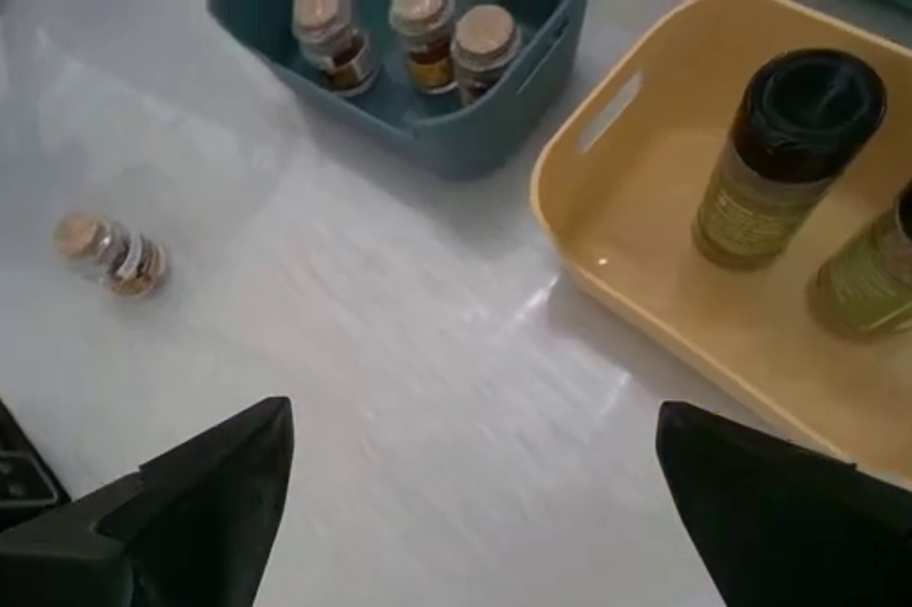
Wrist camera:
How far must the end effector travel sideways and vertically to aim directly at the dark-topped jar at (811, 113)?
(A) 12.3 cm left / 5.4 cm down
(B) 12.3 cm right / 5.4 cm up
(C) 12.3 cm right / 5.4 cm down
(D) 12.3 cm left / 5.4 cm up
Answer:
(B) 12.3 cm right / 5.4 cm up
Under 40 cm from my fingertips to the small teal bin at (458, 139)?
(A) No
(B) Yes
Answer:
(B) Yes
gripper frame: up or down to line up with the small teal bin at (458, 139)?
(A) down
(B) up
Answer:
(B) up
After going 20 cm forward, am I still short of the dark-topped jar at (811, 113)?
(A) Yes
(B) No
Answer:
(B) No
